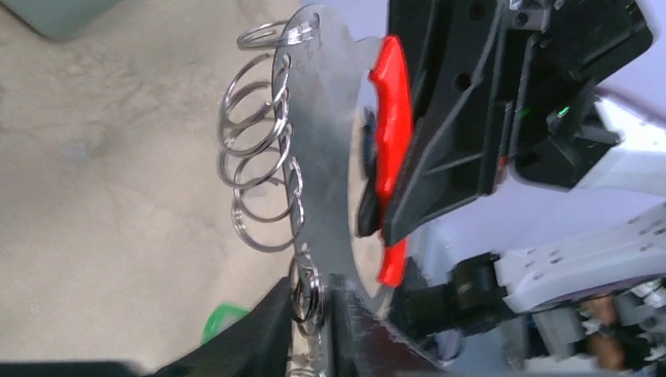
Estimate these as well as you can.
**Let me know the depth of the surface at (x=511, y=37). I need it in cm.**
approx. 21.4 cm

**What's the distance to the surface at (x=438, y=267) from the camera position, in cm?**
approx. 80.8 cm

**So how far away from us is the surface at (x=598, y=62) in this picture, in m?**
approx. 0.273 m

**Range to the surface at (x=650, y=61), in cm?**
approx. 62.7 cm

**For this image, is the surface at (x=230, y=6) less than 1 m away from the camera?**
yes

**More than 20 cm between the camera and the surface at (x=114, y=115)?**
yes

